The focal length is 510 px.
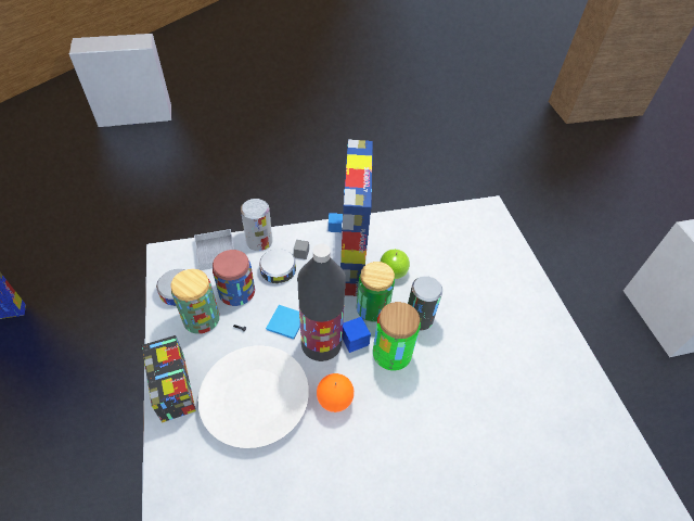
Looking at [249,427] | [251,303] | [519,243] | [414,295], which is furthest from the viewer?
[519,243]

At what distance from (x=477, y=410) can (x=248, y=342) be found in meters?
0.499

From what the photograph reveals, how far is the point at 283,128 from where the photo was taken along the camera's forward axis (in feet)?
9.377

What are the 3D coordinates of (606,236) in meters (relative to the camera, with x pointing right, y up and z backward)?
(1.258, 0.118, -2.430)

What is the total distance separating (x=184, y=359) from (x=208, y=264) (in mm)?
245

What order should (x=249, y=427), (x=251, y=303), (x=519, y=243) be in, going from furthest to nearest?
(x=519, y=243) > (x=251, y=303) > (x=249, y=427)

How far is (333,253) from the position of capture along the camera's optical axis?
1269 millimetres

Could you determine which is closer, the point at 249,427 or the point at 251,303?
the point at 249,427

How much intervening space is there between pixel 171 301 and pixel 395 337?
1.676ft

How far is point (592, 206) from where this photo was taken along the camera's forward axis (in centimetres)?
255.7

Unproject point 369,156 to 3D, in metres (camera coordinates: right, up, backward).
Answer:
(0.046, 0.216, -1.057)

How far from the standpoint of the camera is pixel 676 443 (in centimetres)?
179.1

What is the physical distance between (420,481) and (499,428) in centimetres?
19.5

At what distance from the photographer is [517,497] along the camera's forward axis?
918 millimetres

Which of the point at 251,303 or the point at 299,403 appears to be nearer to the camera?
the point at 299,403

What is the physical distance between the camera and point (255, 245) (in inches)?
49.01

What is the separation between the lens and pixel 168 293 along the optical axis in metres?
1.131

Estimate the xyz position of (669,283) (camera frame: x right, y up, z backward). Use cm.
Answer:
(126.1, -9.1, -195.4)

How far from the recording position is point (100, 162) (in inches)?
102.98

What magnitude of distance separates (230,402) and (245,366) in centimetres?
7.9

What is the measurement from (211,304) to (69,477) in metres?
1.041

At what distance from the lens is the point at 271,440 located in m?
0.948
